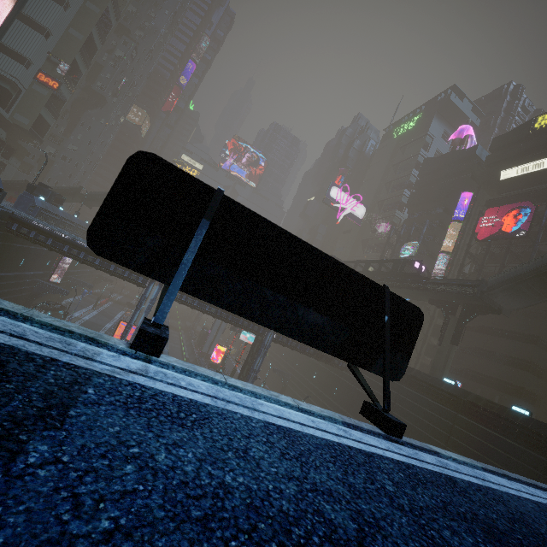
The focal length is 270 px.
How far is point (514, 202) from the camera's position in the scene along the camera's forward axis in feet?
126

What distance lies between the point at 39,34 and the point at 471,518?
70193 mm

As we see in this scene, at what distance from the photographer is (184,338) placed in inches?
2458

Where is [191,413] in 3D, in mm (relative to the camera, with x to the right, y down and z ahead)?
(-760, 1301, 2547)

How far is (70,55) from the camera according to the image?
157 feet

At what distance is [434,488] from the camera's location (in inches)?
134

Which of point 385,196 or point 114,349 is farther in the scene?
point 385,196

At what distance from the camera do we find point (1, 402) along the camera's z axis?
1.64 metres

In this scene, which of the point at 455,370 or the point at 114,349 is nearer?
the point at 114,349

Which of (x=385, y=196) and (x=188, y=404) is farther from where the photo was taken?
(x=385, y=196)

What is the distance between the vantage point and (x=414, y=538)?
84.8 inches

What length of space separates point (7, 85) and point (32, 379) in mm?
65022

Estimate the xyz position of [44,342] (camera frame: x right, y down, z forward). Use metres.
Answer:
(-2.20, 0.66, 2.63)

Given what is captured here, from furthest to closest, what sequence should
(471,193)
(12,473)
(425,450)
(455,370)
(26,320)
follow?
1. (471,193)
2. (455,370)
3. (425,450)
4. (26,320)
5. (12,473)

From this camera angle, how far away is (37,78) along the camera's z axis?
46188mm

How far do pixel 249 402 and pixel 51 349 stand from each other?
7.25ft

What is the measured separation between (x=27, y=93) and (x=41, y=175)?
944 inches

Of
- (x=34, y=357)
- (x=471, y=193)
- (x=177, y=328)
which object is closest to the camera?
(x=34, y=357)

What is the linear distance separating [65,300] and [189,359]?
80.7 ft

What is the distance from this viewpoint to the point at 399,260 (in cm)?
3809

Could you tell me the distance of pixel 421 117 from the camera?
76.1 m

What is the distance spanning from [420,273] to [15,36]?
70.0m

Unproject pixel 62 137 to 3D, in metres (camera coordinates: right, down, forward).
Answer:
(-47.76, -30.90, 62.00)
